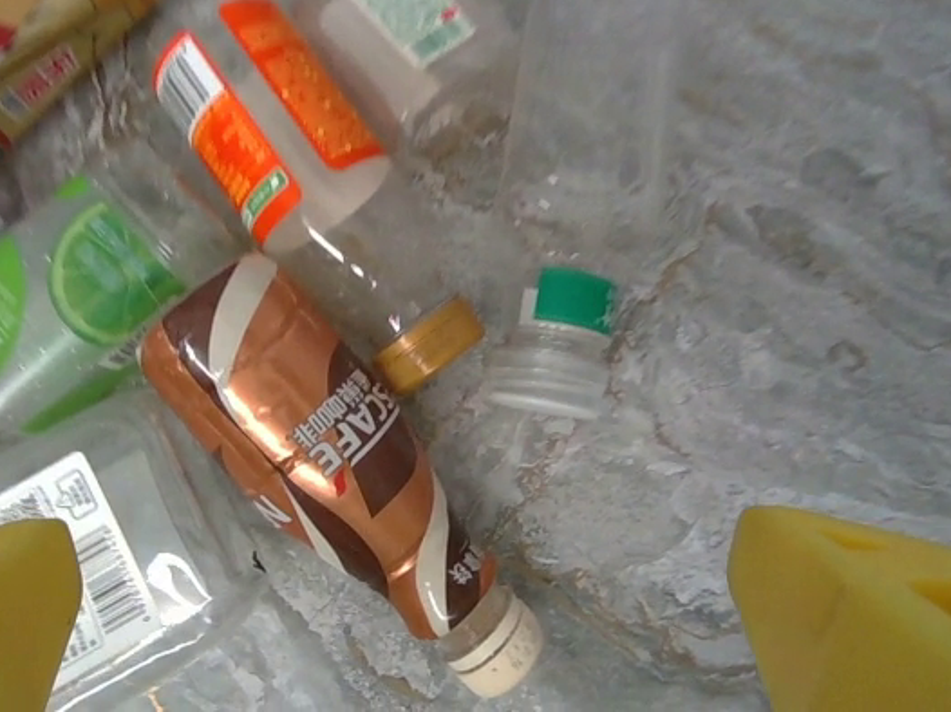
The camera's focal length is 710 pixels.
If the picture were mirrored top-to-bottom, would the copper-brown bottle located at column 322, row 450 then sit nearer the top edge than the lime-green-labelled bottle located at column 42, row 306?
yes
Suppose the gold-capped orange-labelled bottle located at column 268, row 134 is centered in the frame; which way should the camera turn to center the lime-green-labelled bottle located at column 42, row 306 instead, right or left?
left
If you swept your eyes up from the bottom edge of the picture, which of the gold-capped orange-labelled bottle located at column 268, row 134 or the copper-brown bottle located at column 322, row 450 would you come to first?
the copper-brown bottle
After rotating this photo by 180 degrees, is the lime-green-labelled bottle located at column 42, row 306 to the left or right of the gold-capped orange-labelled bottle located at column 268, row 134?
right
